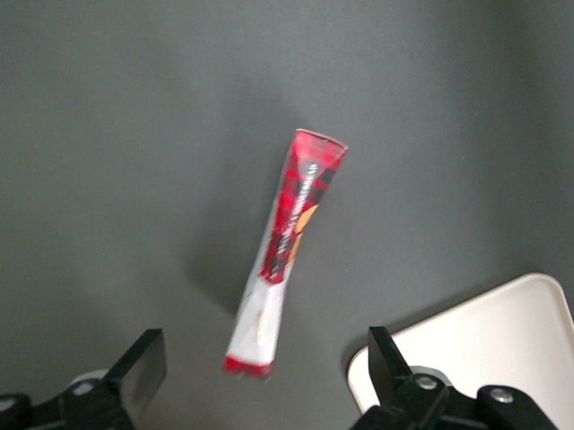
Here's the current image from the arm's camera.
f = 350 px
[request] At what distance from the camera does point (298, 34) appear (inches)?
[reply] 13.7
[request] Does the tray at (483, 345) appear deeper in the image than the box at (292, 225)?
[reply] Yes.
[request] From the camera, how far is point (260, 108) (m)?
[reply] 0.356
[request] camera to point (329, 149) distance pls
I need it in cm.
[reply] 26.1
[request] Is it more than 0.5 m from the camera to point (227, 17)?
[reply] No.
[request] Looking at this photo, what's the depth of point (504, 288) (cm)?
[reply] 39.6
